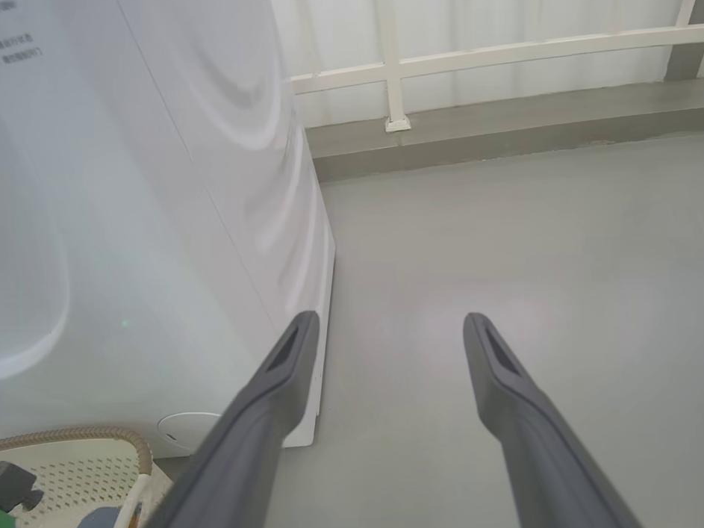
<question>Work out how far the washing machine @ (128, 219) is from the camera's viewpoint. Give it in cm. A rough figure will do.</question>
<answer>25 centimetres</answer>
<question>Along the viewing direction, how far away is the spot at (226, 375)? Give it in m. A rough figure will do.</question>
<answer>0.35 metres</answer>
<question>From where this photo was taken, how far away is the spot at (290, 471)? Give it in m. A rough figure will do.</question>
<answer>0.46 metres</answer>
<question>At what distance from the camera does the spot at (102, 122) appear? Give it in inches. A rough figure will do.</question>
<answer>8 inches</answer>
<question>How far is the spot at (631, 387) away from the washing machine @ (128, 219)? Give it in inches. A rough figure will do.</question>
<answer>23 inches</answer>
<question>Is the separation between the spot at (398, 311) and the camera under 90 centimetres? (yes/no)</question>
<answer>yes</answer>
